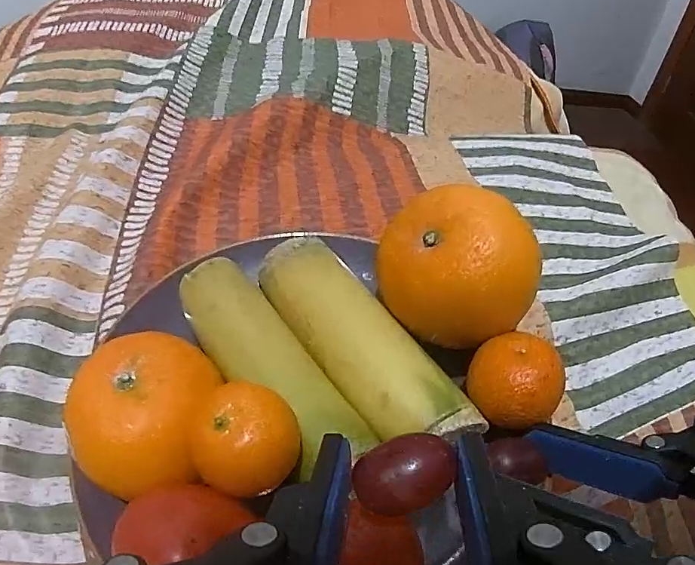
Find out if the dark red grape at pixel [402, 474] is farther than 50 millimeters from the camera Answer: Yes.
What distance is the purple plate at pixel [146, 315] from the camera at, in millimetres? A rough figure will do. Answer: 196 millimeters or so.
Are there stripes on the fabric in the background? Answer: Yes, the fabric has stripes in several colours.
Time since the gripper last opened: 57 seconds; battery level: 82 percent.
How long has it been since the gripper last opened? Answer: It has been 57 seconds since the gripper last opened.
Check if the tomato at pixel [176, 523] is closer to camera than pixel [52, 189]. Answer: Yes.
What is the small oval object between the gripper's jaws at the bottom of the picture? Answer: It looks like a dark red grape.
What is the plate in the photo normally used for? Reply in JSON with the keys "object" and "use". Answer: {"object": "plate", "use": "holding and serving food"}
